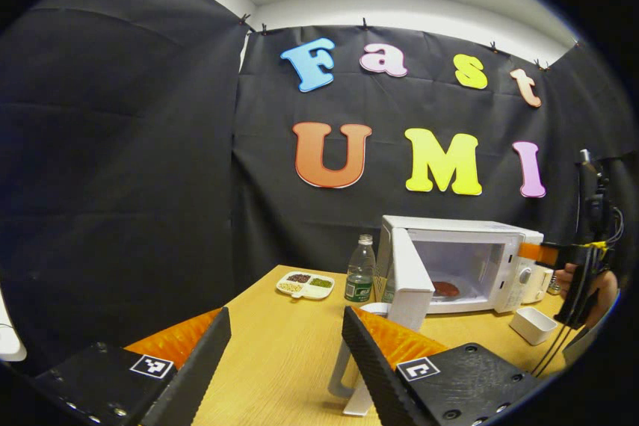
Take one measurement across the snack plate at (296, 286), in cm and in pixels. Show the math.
Physical size ≈ 14.9 cm
Edge pixels: (277, 282), (332, 289)
Size in the image = √((332 − 277)² + (289 − 282)²) = 55 px
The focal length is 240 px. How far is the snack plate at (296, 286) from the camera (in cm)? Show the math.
Depth = focal length × physical size / size in the image = 240 × 14.9 / 55 = 65.0 cm
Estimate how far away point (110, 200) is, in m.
0.50
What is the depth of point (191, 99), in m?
0.69
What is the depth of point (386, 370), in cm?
7.0
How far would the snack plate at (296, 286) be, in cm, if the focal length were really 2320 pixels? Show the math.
Depth = focal length × physical size / size in the image = 2320 × 14.9 / 55 = 628.5 cm
